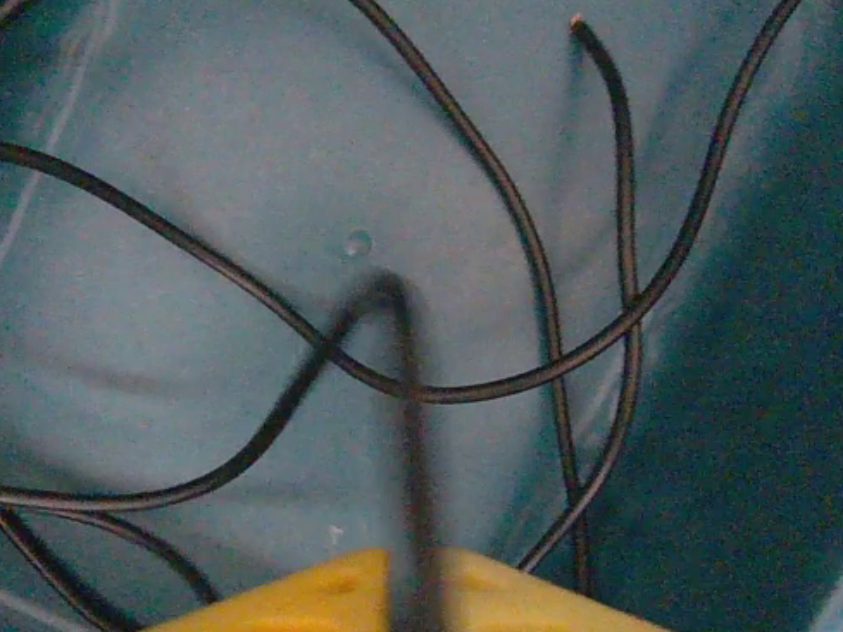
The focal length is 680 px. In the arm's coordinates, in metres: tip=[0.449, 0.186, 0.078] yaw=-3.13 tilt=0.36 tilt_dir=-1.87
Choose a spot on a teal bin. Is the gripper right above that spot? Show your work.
Teal bin: at (209, 80)
Going straight down, the gripper lands at: (378, 462)
Error right in the image: about -0.034 m
Error up in the image: about 0.079 m
Image right, in the arm's axes = (cos(yaw), sin(yaw)) = (cos(-3.13), sin(-3.13)) = (-1.000, -0.012)
Image up, in the arm's axes = (-sin(yaw), cos(yaw)) = (0.012, -1.000)
Move = error right * image right + error up * image up = -0.034 * (-1.000, -0.012) + 0.079 * (0.012, -1.000) = (0.035, -0.079) m
New position = tip + move = (0.449, 0.186) + (0.035, -0.079) = (0.484, 0.107) m
Length of the move = sqrt(0.035^2 + (-0.079)^2) = 0.086 m
Lined up (within 0.02 m)? 0.086 >= 0.02, so no
